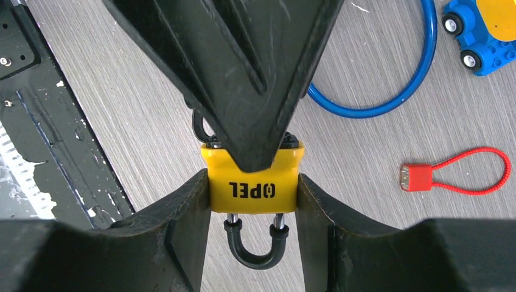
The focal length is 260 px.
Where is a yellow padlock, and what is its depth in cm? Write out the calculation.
Location: (257, 193)
Endpoints: (209, 181), (298, 173)
Size in pixels = sqrt((298 - 209)**2 + (181 - 173)**2) = 89 px
True size ~ 4.3 cm
Distance from the camera = focal length * true size / size in pixels = 260 * 4.3 / 89 = 12.6 cm
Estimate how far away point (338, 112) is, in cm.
32.5
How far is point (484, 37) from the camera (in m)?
0.287
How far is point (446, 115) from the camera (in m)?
0.333
